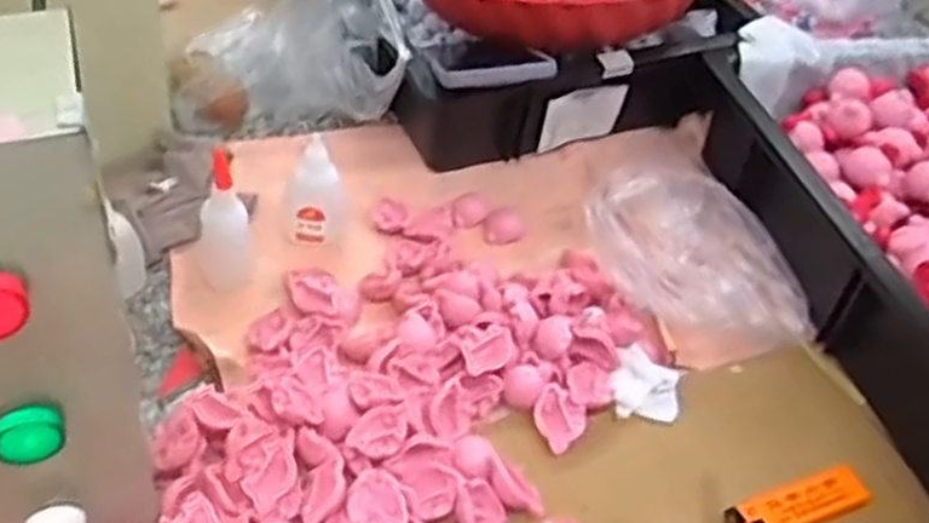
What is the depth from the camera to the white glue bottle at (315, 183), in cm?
62.7
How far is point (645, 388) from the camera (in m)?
0.547
